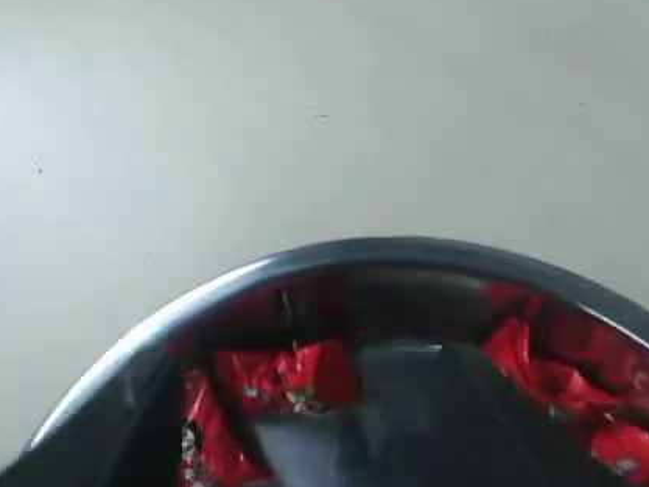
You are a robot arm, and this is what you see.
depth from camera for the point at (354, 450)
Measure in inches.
Somewhere near 9 in.

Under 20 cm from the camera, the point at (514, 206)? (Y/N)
N

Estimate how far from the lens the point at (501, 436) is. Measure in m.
0.09 m, roughly.

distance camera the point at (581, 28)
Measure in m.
It's about 0.26 m away.

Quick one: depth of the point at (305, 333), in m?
Looks like 0.24 m.

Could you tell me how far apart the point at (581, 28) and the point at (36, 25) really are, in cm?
Looks like 20 cm.

